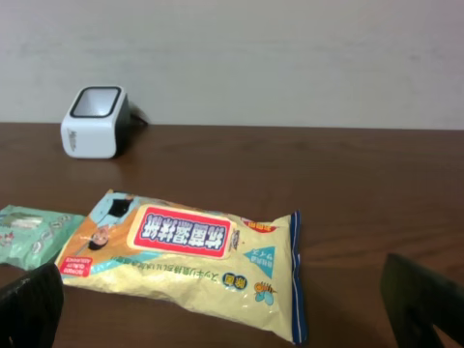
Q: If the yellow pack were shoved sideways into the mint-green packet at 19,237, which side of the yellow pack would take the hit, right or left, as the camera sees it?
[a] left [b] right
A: [a]
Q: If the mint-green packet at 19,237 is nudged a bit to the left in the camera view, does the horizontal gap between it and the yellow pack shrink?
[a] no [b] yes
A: [a]
